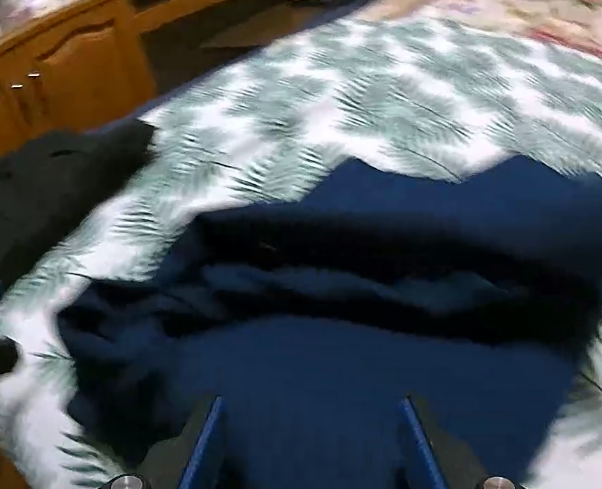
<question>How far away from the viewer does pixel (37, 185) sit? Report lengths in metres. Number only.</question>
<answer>0.434</answer>
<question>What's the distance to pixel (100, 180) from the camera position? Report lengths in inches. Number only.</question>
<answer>17.9</answer>
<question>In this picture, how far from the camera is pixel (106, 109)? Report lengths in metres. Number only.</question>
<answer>1.079</answer>
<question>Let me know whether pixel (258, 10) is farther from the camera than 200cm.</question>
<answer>no</answer>
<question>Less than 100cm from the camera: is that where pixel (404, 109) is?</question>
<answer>yes</answer>
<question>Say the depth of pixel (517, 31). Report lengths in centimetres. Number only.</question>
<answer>93.3</answer>
